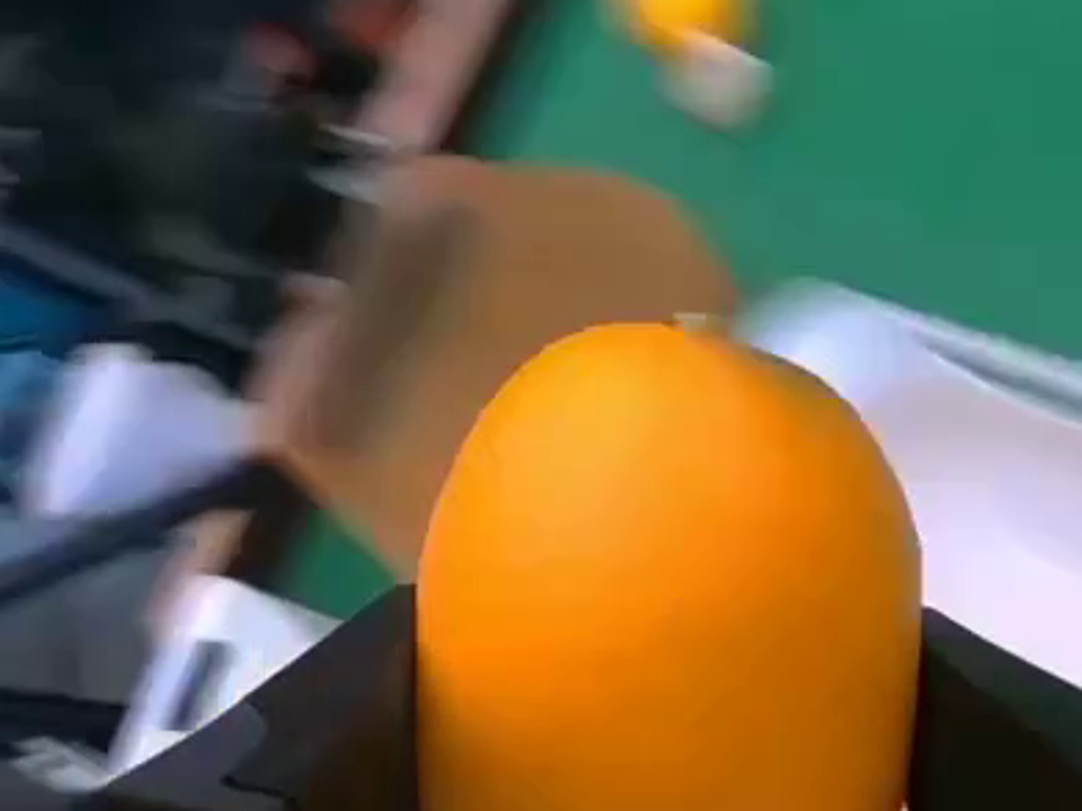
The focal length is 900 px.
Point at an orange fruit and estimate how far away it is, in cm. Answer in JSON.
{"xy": [671, 563], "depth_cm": 7.9}
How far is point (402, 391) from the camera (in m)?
0.559
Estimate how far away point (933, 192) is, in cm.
33.6
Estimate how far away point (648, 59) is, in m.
0.497
